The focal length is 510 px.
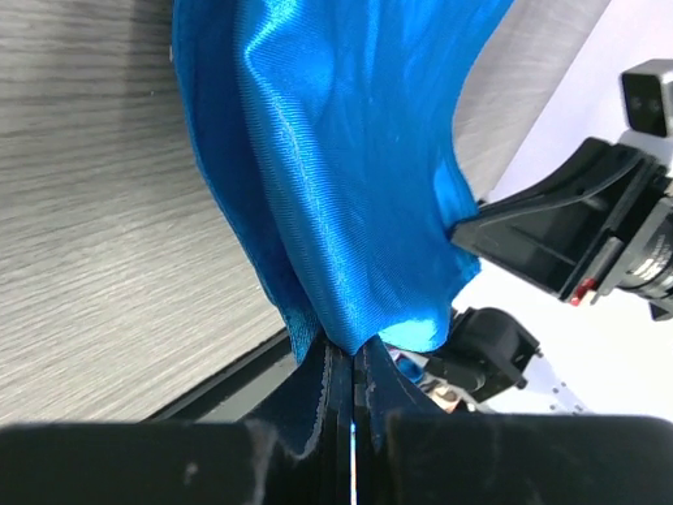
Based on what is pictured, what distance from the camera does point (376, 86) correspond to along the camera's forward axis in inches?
8.35

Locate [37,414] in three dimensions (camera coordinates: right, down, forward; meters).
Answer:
(-0.099, 0.054, 0.172)

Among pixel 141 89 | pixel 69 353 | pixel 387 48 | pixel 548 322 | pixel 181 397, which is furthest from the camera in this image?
pixel 548 322

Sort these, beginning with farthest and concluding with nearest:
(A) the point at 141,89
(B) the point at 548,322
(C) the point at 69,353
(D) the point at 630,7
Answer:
1. (B) the point at 548,322
2. (D) the point at 630,7
3. (C) the point at 69,353
4. (A) the point at 141,89

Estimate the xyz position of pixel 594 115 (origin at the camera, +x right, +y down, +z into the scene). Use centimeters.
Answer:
(34.3, -18.3, 66.4)

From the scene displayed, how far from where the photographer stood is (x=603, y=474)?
0.030 m

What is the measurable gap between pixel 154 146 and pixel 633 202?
27.9cm

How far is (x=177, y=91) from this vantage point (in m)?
0.139

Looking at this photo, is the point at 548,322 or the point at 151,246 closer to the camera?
the point at 151,246

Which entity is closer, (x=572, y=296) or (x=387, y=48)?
(x=387, y=48)

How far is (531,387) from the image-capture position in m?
0.485

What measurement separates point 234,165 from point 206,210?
0.114ft

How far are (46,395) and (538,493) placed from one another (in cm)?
18.0

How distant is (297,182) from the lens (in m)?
0.138

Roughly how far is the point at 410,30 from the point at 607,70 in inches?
21.36

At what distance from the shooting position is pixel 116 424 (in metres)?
0.034

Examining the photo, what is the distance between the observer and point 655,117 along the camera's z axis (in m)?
0.309

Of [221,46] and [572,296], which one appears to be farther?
[572,296]

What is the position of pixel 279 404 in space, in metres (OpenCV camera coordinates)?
(-0.009, 0.025, 0.085)

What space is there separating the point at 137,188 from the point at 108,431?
12.6cm

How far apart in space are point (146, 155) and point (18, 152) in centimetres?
3.5

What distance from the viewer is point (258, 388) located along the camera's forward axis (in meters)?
0.352

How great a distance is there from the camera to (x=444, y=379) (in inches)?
19.98
